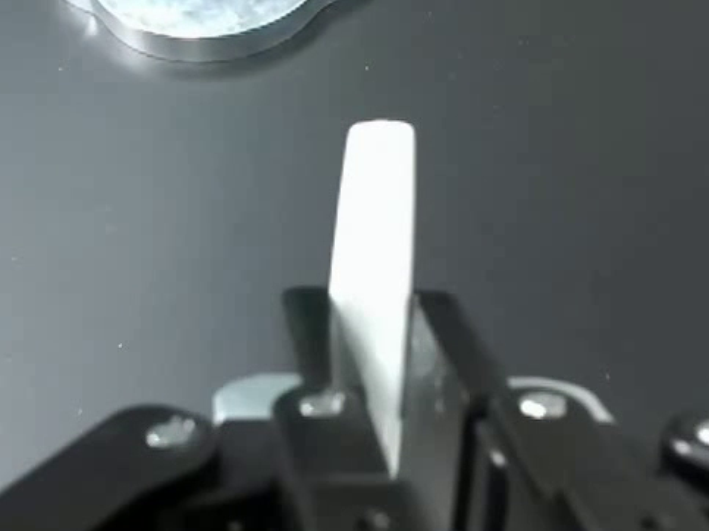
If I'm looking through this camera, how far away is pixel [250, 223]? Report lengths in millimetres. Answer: ~552 mm
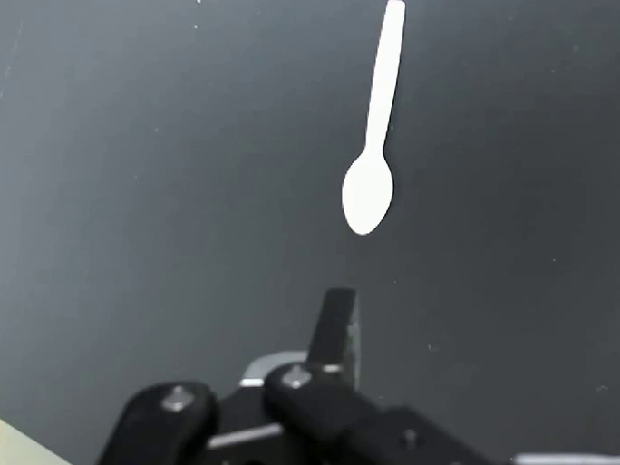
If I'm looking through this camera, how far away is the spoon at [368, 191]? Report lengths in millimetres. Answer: ~437 mm
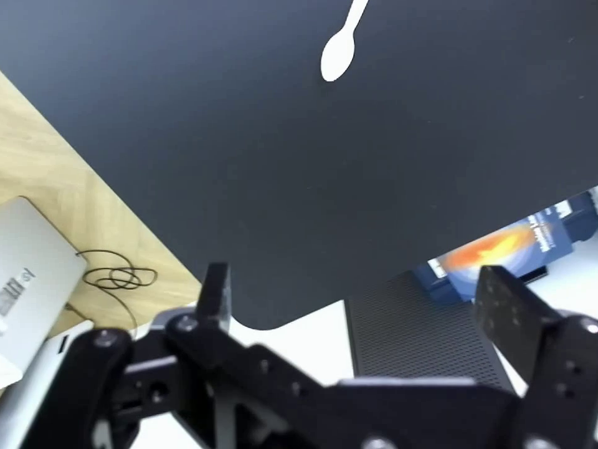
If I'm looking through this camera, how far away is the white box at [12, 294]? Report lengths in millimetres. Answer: ~1323 mm
